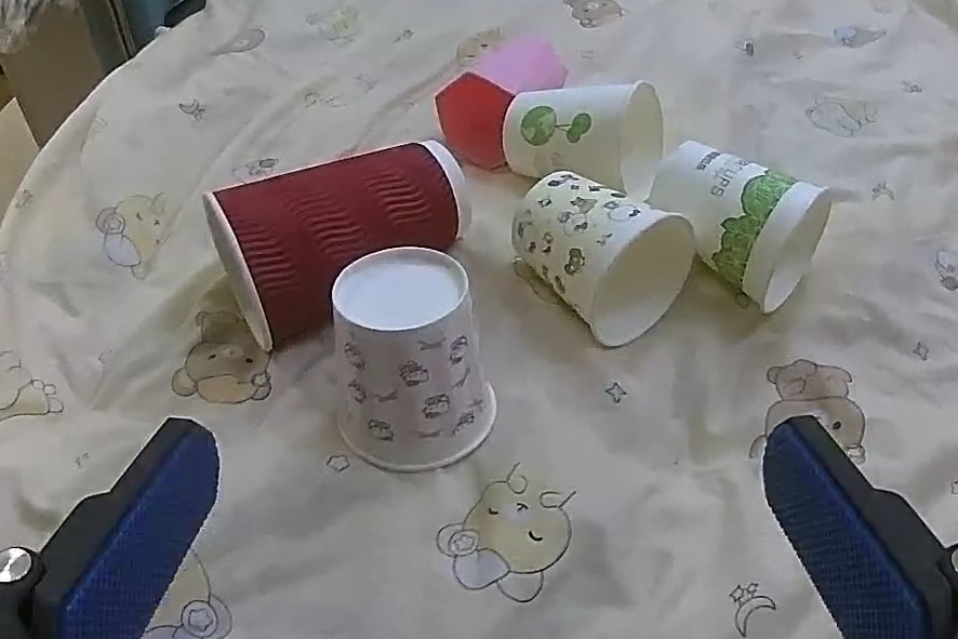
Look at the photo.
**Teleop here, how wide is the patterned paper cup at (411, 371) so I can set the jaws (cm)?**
Maybe 6 cm.

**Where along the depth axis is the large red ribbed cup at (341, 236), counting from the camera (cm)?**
The camera is 32 cm from the large red ribbed cup at (341, 236).

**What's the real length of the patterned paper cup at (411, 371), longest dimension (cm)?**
9 cm, roughly.

